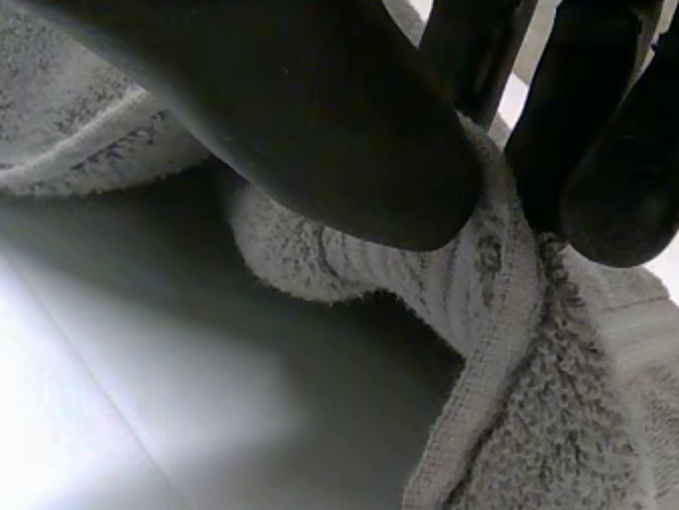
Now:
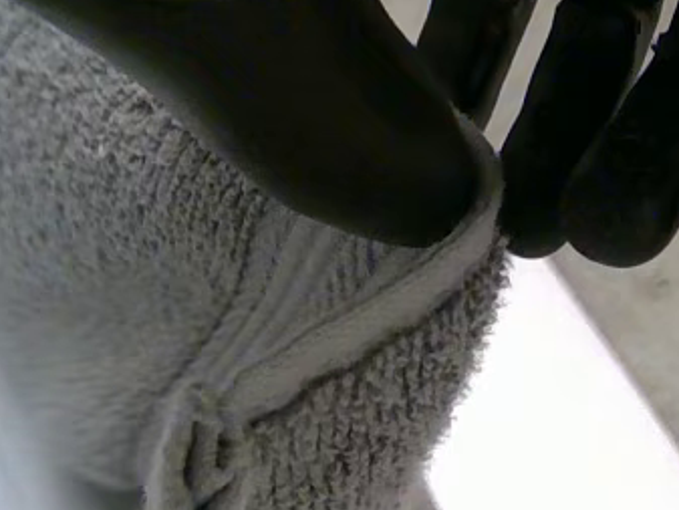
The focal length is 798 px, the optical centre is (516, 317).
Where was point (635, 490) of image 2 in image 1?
out of view
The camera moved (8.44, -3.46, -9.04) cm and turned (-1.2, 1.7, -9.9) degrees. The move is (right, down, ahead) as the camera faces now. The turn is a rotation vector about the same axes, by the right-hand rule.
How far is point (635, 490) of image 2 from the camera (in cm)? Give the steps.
Same point in image 1: out of view, so can't triangulate
Depth ≈ 61.4 cm
